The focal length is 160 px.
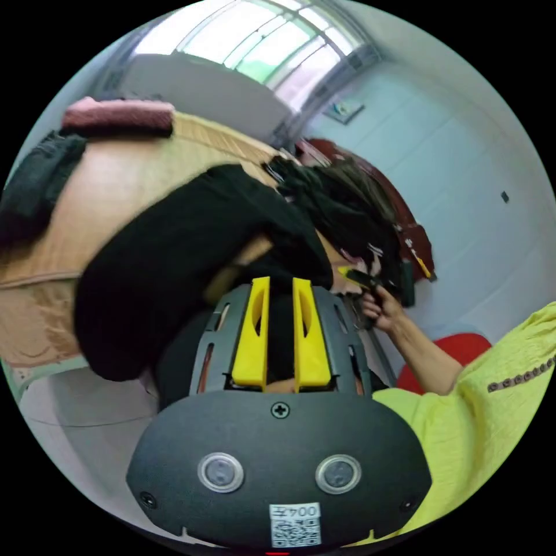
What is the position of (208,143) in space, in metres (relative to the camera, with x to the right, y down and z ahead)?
(-0.382, -0.759, 0.639)

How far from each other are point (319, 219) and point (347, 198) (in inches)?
11.38

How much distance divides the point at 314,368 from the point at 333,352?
0.013 m

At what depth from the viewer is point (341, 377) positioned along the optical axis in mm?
61

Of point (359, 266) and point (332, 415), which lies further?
point (359, 266)

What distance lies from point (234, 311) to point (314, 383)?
0.056 meters

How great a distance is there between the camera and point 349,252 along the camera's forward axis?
31.02 inches

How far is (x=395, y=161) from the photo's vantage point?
122.8 cm

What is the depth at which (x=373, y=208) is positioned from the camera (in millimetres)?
813

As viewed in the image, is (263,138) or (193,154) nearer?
(193,154)

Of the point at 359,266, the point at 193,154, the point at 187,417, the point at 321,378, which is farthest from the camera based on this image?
the point at 359,266

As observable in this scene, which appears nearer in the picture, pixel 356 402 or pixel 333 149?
pixel 356 402

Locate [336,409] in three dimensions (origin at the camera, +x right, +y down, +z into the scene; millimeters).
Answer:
(20, 43, 44)

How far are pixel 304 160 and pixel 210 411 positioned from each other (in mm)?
2407

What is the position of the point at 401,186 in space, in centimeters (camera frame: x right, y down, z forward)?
(131.6, -104.4, 128.0)

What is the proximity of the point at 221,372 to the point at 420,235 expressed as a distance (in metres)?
1.863

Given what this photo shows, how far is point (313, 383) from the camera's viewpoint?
61 millimetres

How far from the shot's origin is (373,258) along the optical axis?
839 mm

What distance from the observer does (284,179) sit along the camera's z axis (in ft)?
2.765

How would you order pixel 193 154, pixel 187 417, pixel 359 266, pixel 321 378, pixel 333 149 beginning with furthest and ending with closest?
1. pixel 333 149
2. pixel 359 266
3. pixel 193 154
4. pixel 321 378
5. pixel 187 417

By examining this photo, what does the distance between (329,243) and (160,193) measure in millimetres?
719

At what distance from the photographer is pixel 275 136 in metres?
1.899

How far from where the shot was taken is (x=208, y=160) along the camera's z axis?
0.533 meters
